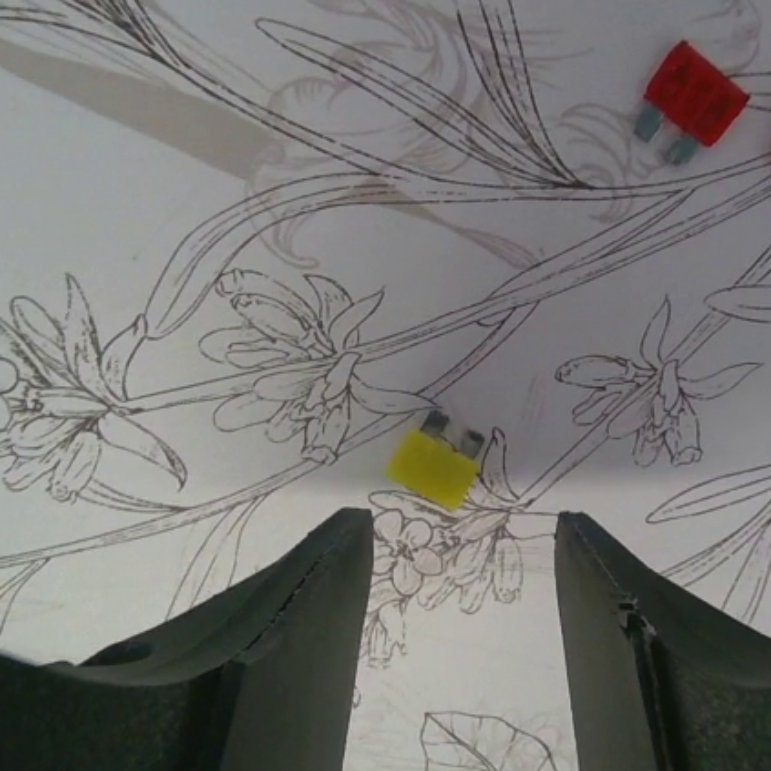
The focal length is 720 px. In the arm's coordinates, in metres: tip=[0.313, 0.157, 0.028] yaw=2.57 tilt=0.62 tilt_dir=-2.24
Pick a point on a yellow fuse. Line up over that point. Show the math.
Yellow fuse: pixel (432, 467)
Spot straight below the gripper: (444, 499)
Error right in the picture ~ -0.003 m
Error up in the picture ~ 0.008 m
Picture right, in the arm's axes = (cos(yaw), sin(yaw)) = (cos(2.57), sin(2.57)) = (-0.841, 0.541)
Picture up, in the arm's axes = (-sin(yaw), cos(yaw)) = (-0.541, -0.841)
Move = error right * picture right + error up * picture up = -0.003 * (-0.841, 0.541) + 0.008 * (-0.541, -0.841) = (-0.002, -0.008) m
Target = tip + move = (0.313, 0.157) + (-0.002, -0.008) = (0.311, 0.149) m
Distance to move = sqrt((-0.002)**2 + (-0.008)**2) = 0.008 m
Lined up before moving (within 0.02 m)? 0.008 < 0.02, so yes
